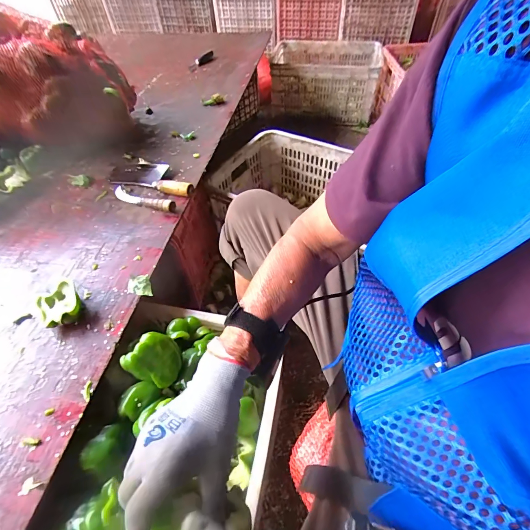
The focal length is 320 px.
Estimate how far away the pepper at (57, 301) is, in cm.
54.1
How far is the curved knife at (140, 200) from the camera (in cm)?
72.1
